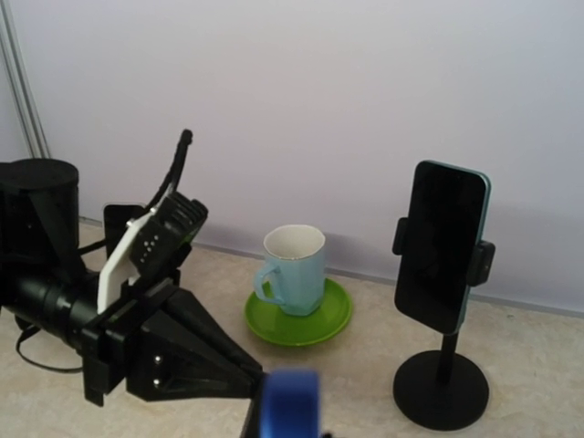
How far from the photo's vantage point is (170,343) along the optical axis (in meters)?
0.280

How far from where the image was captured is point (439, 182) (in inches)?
14.76

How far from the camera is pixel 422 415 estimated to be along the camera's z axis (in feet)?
1.580

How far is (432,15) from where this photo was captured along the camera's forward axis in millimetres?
519

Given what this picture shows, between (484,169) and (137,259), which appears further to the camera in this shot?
(484,169)

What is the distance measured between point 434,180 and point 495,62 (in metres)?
0.243

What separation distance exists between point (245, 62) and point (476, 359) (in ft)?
1.685

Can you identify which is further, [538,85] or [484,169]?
[484,169]

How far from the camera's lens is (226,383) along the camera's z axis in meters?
0.291

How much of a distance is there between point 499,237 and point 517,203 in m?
0.059

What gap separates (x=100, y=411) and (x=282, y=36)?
0.541 metres

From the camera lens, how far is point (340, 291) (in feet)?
2.198

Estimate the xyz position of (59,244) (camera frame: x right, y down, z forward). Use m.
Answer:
(-0.154, 0.017, 0.297)

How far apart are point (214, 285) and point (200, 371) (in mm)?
436

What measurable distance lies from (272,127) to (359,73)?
0.523ft

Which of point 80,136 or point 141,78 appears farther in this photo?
point 80,136

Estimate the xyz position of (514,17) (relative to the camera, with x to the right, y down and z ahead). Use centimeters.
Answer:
(26.2, -23.3, 48.2)

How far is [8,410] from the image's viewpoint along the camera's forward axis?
52.5 centimetres

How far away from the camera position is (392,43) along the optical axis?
1.823 feet

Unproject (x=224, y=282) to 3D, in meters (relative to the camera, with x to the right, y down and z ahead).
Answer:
(-0.102, 0.101, 0.737)

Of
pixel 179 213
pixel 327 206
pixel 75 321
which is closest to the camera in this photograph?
pixel 179 213

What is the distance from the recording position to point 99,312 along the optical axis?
28.5cm

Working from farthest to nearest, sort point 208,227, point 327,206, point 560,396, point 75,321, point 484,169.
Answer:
point 208,227 > point 327,206 > point 484,169 > point 560,396 > point 75,321
